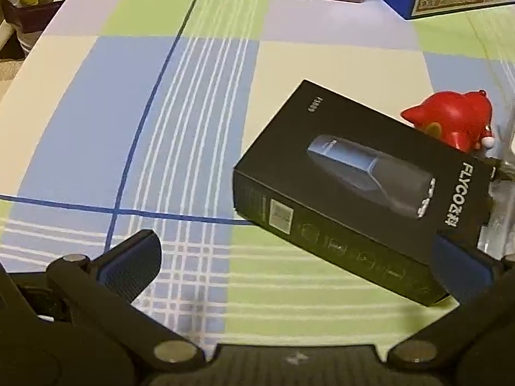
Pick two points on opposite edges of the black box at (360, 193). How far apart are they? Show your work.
Actual size ≈ 8.6 cm
Edges: (329, 261), (395, 121)
Size in pixels = √((395 - 329)² + (261 - 121)²) = 155 px
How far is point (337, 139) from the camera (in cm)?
21.9
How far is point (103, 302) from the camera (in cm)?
7.2
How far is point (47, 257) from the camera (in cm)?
19.9
